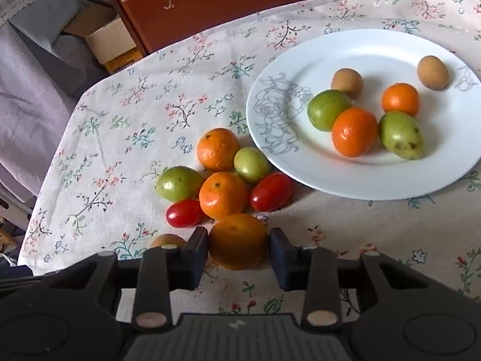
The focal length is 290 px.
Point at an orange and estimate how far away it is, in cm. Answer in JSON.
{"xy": [237, 241], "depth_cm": 13.4}
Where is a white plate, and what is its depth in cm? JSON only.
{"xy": [368, 56], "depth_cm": 24.7}
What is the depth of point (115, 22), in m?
0.47
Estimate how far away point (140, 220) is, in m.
0.22
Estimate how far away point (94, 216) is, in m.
0.24
